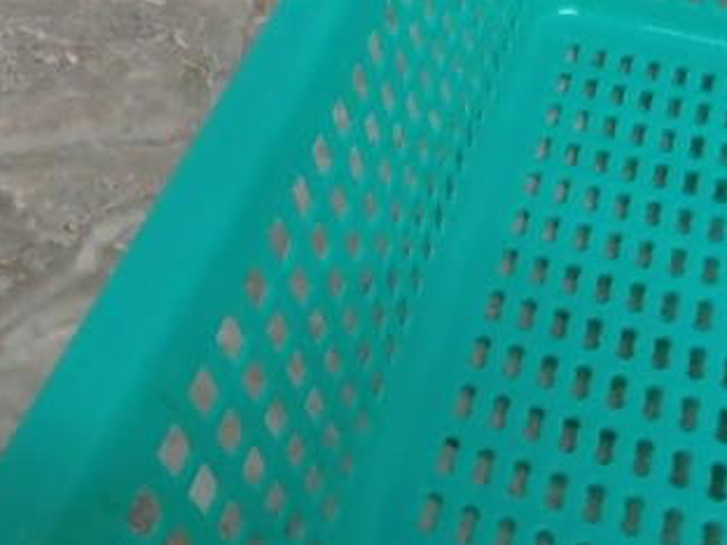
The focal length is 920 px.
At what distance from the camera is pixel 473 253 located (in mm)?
262

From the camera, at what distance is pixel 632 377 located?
0.798 feet

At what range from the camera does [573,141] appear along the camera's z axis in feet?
0.938

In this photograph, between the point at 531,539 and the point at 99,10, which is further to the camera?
the point at 99,10

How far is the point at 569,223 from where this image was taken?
269mm

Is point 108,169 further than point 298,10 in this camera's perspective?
Yes

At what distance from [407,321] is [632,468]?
0.066m

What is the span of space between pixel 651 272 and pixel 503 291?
0.042 metres

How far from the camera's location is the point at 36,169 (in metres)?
0.278

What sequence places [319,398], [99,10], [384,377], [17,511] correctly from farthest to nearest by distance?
[99,10], [384,377], [319,398], [17,511]

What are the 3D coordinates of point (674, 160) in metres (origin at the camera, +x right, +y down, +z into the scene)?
(0.095, -0.035, 0.283)

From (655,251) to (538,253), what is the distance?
0.110ft

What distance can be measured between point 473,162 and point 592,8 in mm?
85

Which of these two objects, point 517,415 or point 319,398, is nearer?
point 319,398

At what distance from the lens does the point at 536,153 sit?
0.931ft

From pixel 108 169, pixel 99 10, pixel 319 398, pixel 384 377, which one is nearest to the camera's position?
pixel 319 398

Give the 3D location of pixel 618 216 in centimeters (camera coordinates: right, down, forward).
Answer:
(7.6, -1.7, 27.8)

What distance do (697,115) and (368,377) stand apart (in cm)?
15.2

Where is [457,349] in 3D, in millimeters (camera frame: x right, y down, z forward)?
(24, 20, 246)

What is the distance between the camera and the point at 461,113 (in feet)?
0.871

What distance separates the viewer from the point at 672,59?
30.7cm

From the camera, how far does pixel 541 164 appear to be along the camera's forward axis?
0.280 meters

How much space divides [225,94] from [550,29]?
0.610 ft
